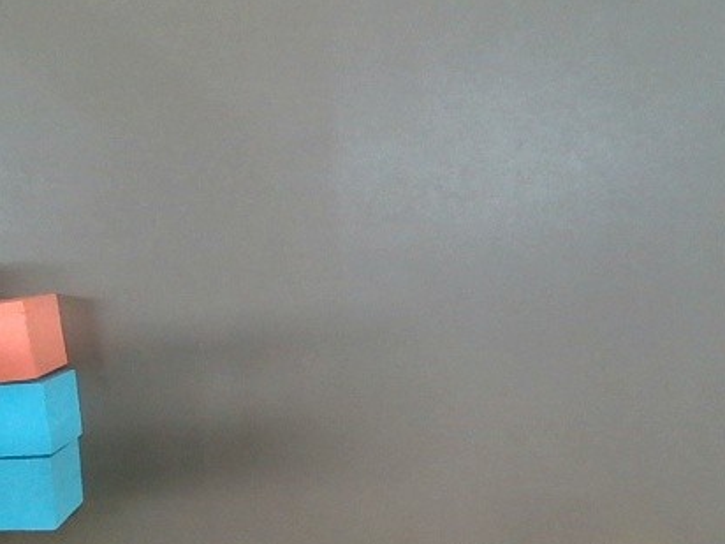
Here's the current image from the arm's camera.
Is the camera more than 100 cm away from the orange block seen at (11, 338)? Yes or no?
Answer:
no
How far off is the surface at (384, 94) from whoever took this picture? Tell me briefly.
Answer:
Its depth is about 57.4 cm.
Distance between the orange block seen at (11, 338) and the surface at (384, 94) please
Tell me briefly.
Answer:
Around 35.6 cm.
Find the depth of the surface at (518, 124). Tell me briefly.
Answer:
That's 57.4 cm.
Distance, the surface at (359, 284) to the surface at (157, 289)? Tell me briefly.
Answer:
About 17.4 cm apart.
